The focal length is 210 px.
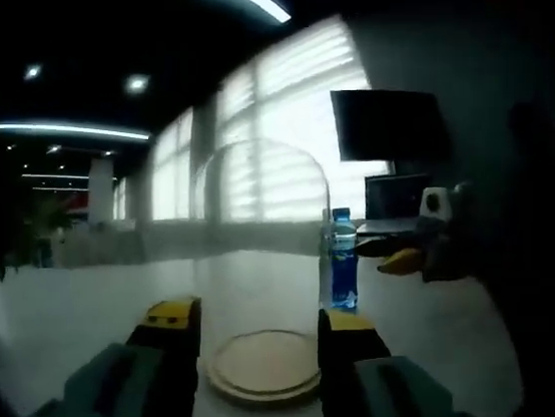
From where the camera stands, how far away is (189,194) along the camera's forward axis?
8.691 ft

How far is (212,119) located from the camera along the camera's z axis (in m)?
2.45

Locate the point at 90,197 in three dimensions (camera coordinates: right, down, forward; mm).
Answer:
(-4166, -258, 3373)

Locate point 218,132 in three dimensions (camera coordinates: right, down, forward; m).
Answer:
(-0.687, -0.903, 2.344)

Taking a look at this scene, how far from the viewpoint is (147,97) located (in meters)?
2.53

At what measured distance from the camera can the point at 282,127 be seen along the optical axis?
1.77m

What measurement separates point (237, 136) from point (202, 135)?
739 millimetres

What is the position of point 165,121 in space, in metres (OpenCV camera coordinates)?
(-2.119, -1.680, 3.423)

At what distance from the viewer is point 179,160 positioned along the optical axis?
2.91 m

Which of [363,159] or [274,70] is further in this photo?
[274,70]

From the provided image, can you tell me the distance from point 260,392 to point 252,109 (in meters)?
2.22

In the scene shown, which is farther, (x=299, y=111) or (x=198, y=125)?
(x=198, y=125)

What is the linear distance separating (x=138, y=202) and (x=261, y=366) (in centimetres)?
509.5

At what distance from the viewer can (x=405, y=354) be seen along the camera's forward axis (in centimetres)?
20.1

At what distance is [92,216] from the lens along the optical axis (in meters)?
3.37

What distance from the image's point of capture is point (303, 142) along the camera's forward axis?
162.1cm

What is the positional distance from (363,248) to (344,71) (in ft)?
5.31

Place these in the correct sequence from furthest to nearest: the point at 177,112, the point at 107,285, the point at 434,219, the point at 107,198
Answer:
the point at 107,198 → the point at 177,112 → the point at 107,285 → the point at 434,219

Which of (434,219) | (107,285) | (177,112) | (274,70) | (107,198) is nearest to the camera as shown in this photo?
(434,219)

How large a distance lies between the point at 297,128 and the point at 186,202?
5.922 ft

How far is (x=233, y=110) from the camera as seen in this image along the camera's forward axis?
219.5cm

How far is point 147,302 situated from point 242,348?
32.2 cm
